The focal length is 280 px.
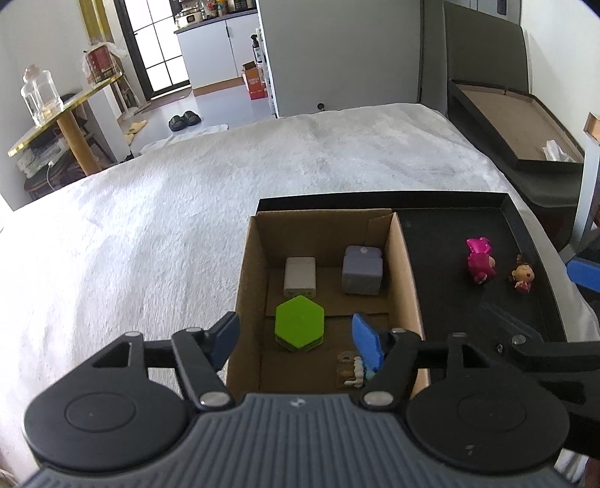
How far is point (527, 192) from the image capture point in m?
0.428

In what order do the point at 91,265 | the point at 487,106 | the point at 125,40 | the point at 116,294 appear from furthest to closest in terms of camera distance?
the point at 125,40, the point at 487,106, the point at 91,265, the point at 116,294

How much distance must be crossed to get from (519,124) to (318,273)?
2.470 feet

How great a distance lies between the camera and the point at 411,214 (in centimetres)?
39.4

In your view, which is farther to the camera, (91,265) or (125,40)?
(125,40)

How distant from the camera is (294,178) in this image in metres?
0.504

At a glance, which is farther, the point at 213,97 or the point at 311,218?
the point at 213,97

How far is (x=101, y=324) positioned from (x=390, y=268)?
16.11 inches

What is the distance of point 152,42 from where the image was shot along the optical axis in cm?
207.6

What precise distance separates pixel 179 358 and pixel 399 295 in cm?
22.7

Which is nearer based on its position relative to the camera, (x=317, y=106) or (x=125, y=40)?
(x=317, y=106)

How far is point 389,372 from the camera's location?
2.79 inches

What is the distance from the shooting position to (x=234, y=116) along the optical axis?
183.5cm

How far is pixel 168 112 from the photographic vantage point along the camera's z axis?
2.163m

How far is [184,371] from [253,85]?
7.305 ft

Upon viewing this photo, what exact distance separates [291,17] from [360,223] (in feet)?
4.641

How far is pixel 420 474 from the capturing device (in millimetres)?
35

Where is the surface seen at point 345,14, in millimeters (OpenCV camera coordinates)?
(259, -1249, 1065)

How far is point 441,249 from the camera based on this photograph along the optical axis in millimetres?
350

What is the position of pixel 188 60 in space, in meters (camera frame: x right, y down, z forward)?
(-1.002, -1.770, 2.024)

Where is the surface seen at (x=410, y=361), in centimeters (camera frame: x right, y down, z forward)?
(3.6, 3.4, 7.7)

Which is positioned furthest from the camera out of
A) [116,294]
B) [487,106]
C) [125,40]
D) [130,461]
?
[125,40]

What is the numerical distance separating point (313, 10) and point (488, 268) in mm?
1480
